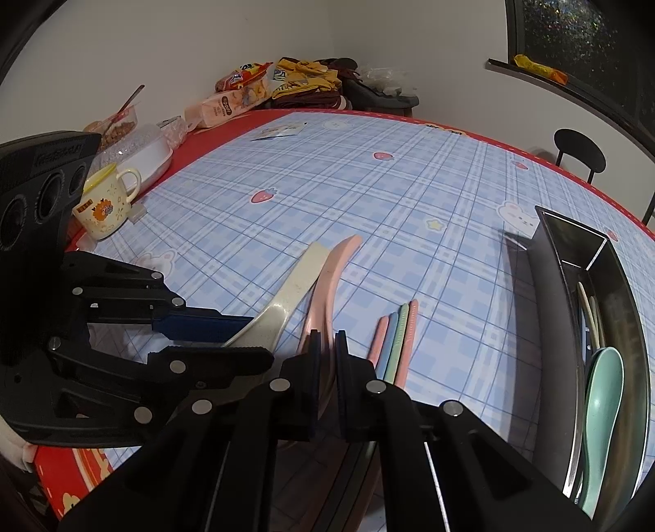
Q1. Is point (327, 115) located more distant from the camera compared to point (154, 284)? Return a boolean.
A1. true

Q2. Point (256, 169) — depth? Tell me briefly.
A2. Point (256, 169) sits about 310 mm away.

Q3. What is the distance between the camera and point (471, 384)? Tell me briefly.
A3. Looks like 112 mm.

